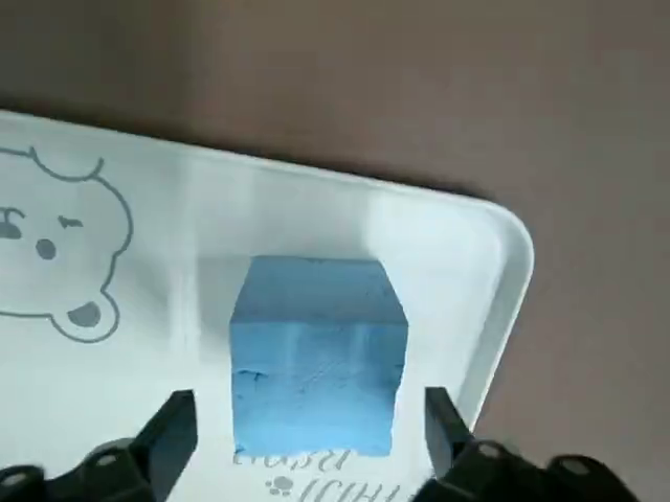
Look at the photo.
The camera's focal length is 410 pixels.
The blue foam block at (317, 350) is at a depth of 16 centimeters.
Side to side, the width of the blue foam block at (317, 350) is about 7 centimeters.
